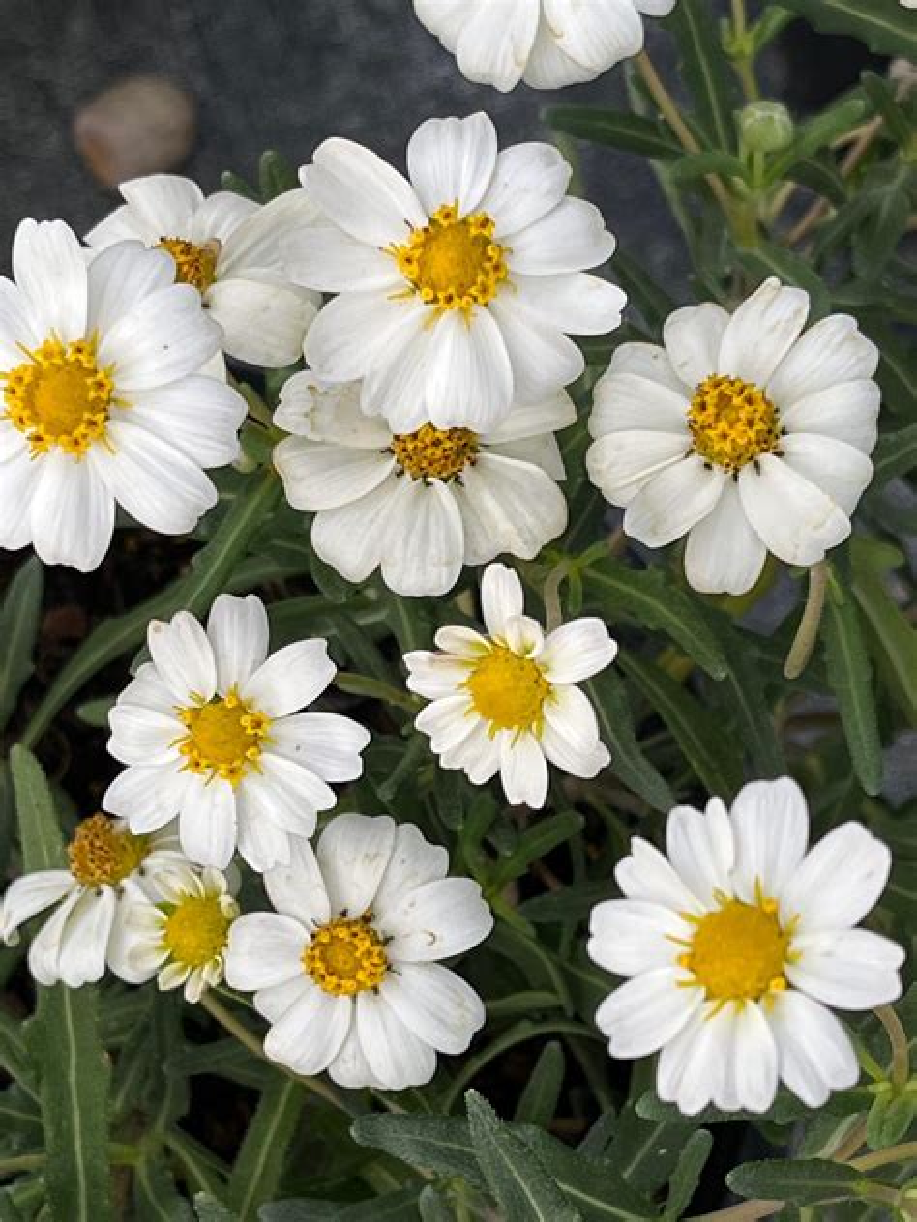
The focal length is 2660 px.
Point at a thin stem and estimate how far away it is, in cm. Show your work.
Pixel: (262, 1056)
Edge pixels: (200, 1002), (351, 1114)
Size in pixels = sqrt((351 - 200)^2 + (1114 - 1002)^2) = 188 px
Actual size: about 1.9 cm
Distance = focal length * actual size / size in pixels = 2660 * 1.9 / 188 = 26.9 cm
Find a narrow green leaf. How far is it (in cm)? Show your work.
Pixel: (852, 685)
Edge pixels: (832, 573), (873, 793)
Size in pixels = sqrt((873 - 832)^2 + (793 - 573)^2) = 224 px
Actual size: about 2.2 cm
Distance = focal length * actual size / size in pixels = 2660 * 2.2 / 224 = 26.1 cm
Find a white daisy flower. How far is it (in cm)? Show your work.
Pixel: (451, 273)
Edge pixels: (300, 231), (614, 327)
Size in pixels = sqrt((614 - 300)^2 + (327 - 231)^2) = 328 px
Actual size: about 3.0 cm
Distance = focal length * actual size / size in pixels = 2660 * 3.0 / 328 = 24.3 cm
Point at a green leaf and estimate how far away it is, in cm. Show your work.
Pixel: (64, 1041)
Edge pixels: (22, 747), (88, 1219)
Size in pixels = sqrt((88 - 22)^2 + (1219 - 747)^2) = 477 px
Actual size: about 4.9 cm
Distance = focal length * actual size / size in pixels = 2660 * 4.9 / 477 = 27.3 cm
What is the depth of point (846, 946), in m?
0.218
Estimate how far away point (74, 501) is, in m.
0.242
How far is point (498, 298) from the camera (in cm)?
24.4
